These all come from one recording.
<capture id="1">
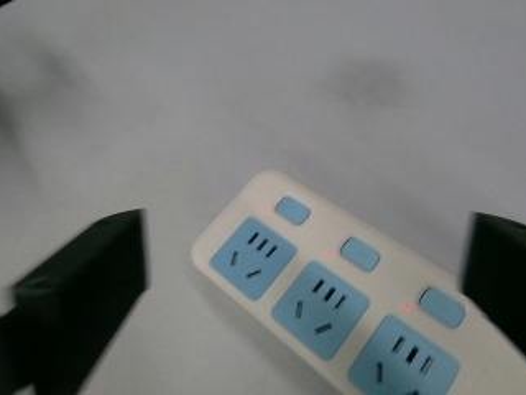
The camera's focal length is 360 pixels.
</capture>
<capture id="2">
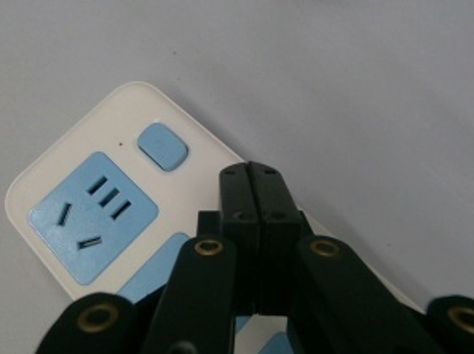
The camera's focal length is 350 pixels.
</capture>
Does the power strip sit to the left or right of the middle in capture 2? left
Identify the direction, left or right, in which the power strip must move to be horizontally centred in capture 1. left
